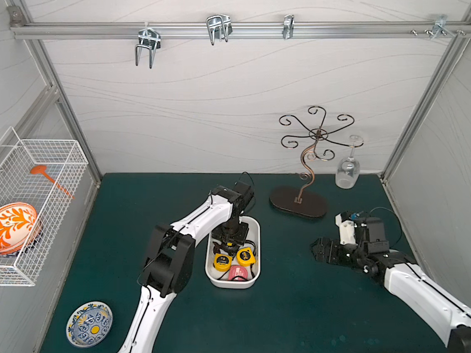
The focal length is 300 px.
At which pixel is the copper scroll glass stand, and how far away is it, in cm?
(287, 199), 113.6 cm
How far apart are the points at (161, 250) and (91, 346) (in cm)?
34.3
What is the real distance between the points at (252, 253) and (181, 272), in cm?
42.4
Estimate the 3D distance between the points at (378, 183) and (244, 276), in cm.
69.8
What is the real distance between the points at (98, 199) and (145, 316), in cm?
67.3
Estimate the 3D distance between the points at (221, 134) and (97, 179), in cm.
54.4
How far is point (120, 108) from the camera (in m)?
1.02
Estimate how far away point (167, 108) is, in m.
1.04
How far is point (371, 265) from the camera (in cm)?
63.8
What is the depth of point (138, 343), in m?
0.63
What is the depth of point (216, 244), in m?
0.99
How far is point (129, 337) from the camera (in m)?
0.64
